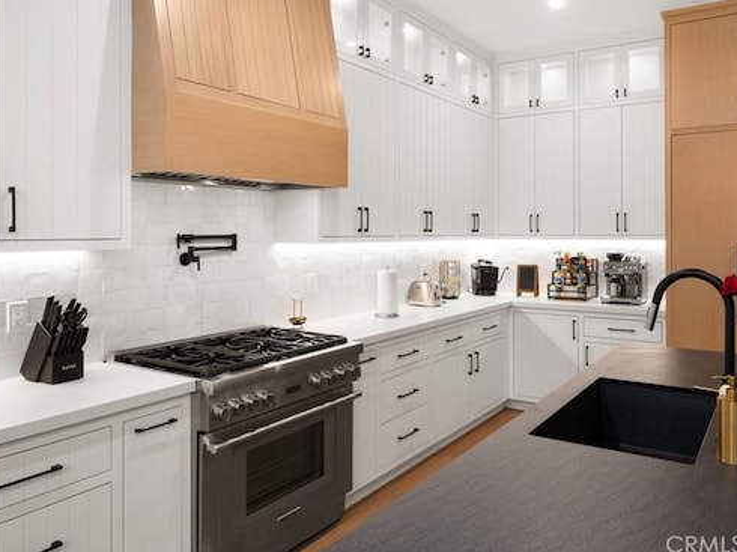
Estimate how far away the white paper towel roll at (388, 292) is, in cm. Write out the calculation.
Edges: (387, 267), (387, 317)
Actual size ≈ 32.3 cm
Apparent size = 317 - 267 = 50 px
Focal length ≈ 590 px
Distance = focal length * actual size / apparent size = 590 * 32.3 / 50 = 381.1 cm
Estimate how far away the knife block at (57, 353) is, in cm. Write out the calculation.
Edges: (19, 369), (84, 369)
Actual size ≈ 23.5 cm
Apparent size = 84 - 19 = 65 px
Distance = focal length * actual size / apparent size = 590 * 23.5 / 65 = 213.3 cm
